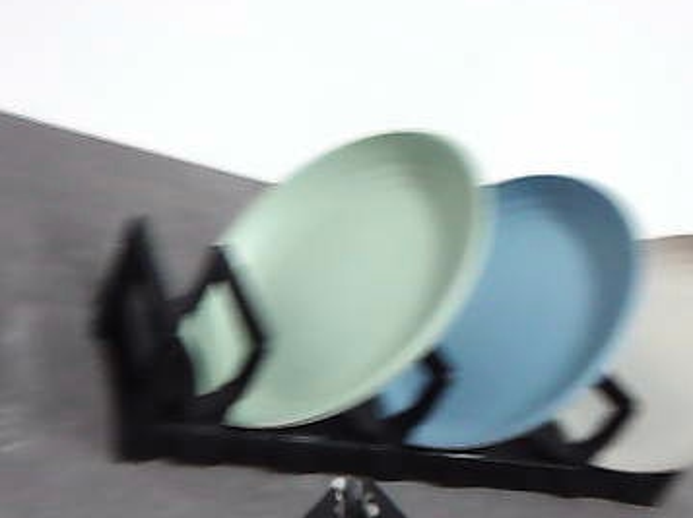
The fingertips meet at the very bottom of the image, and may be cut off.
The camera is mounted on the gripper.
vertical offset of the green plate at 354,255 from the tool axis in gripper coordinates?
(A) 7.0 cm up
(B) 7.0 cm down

B

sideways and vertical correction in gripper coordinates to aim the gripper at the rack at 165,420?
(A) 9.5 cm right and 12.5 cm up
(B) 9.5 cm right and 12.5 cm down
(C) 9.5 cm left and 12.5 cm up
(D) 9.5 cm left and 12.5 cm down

D

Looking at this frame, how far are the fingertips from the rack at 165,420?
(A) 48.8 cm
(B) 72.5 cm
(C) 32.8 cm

C

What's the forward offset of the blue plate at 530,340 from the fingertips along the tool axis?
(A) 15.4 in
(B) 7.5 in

A

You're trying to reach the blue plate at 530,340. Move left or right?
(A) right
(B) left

A

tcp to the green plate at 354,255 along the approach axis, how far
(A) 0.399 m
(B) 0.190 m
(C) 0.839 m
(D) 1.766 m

A

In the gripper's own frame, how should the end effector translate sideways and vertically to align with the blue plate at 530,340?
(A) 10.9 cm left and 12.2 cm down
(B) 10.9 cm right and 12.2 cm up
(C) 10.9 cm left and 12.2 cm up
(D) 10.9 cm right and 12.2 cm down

D

